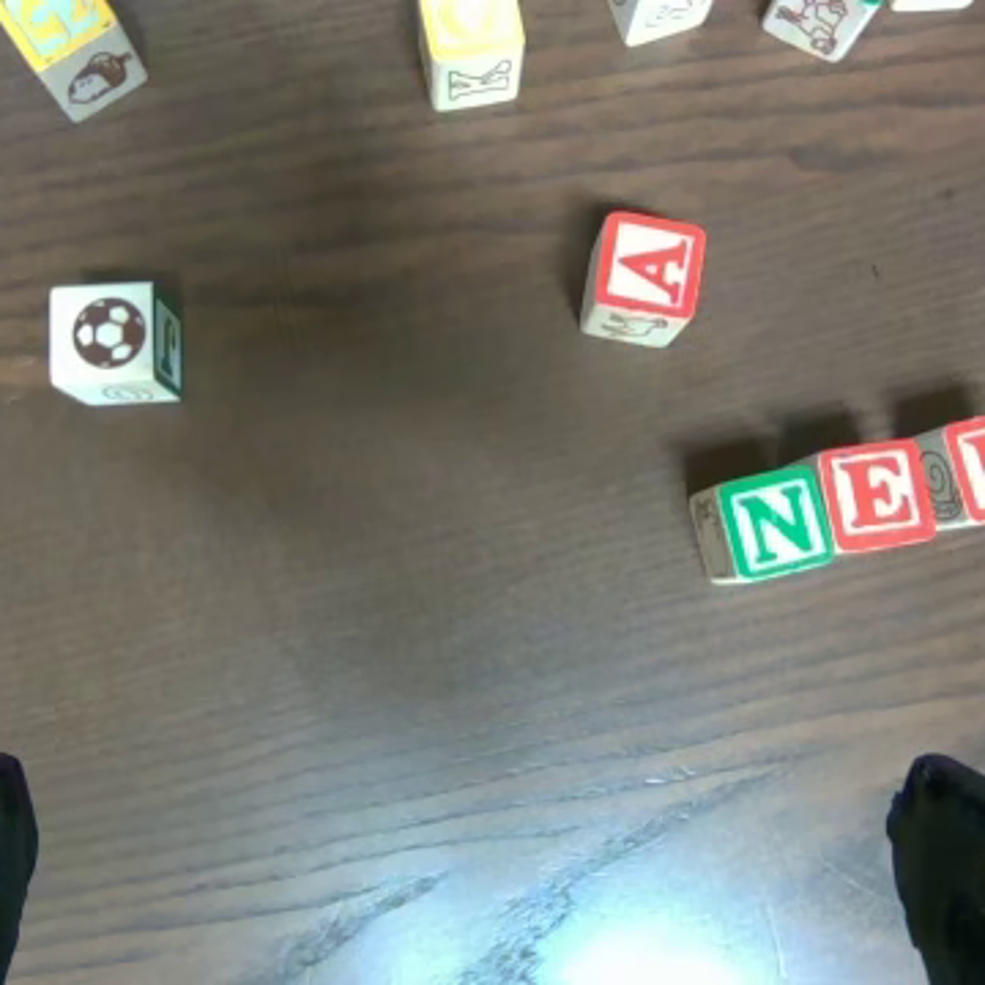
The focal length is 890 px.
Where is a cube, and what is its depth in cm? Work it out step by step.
Location: (647, 264)
Edges: (591, 269), (696, 290)
Apparent span = √((696 − 591)² + (290 − 269)²) = 107 px
Actual span ≈ 3.1 cm
Depth = focal length × actual span ÷ apparent span = 890 × 3.1 ÷ 107 = 25.8 cm
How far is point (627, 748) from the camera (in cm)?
27.5
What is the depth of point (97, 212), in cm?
29.3
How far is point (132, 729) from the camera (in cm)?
27.3
